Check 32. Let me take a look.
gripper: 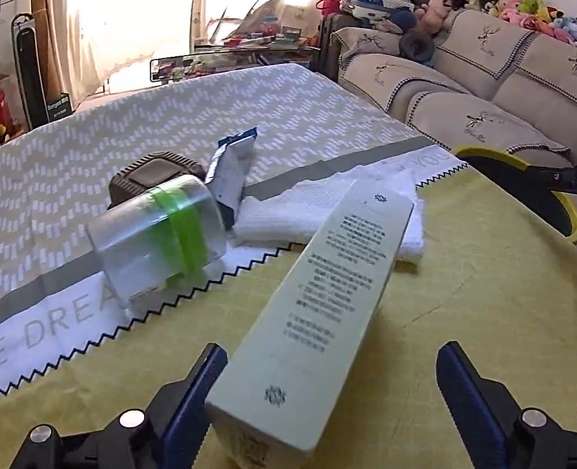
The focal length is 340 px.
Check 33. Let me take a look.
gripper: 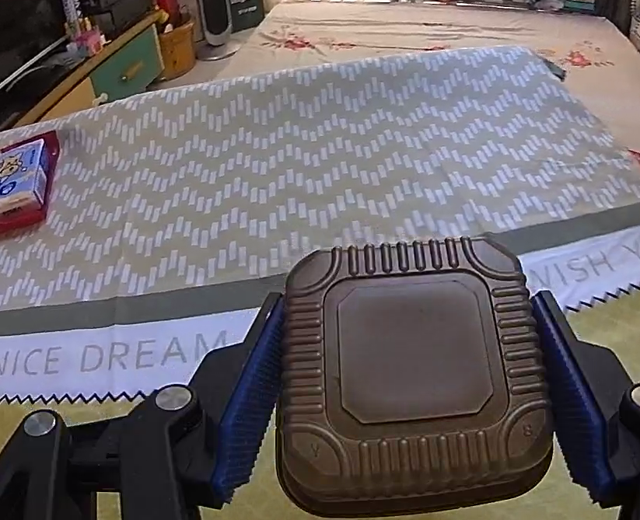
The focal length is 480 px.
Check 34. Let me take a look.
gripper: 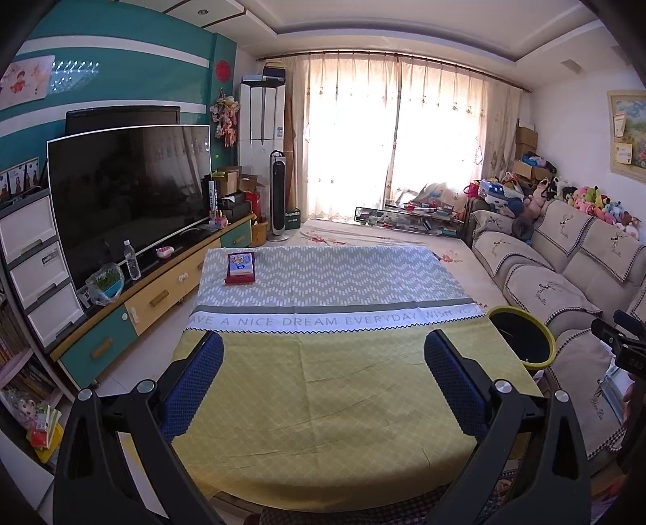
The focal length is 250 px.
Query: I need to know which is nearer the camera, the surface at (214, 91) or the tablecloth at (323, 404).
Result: the tablecloth at (323, 404)
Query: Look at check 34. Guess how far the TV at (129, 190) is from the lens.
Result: 121 cm
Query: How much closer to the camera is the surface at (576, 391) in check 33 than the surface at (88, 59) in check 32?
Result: 213 cm
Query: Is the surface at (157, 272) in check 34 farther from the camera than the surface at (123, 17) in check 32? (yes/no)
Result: no
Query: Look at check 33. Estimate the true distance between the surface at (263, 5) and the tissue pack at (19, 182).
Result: 253 cm
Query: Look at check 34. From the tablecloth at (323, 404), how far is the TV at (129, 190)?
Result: 170 cm
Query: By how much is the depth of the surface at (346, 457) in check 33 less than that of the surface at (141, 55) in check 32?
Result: 230 cm
